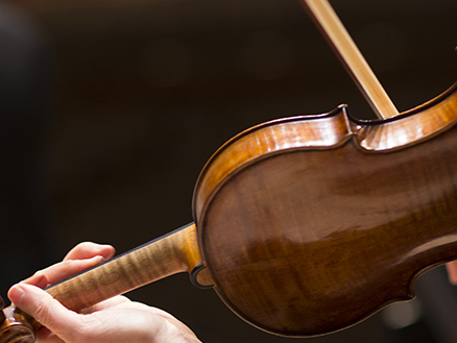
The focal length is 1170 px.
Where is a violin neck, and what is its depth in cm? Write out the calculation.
Position in the image: (130, 270)
Opposite edges: (57, 299), (196, 243)
Size in the image = √((196 − 57)² + (299 − 243)²) = 150 px
Actual size ≈ 9.7 cm
Depth = focal length × actual size / size in the image = 1170 × 9.7 / 150 = 75.7 cm
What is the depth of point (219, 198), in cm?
72.1
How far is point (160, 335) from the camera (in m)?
0.77
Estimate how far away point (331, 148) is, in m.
0.71
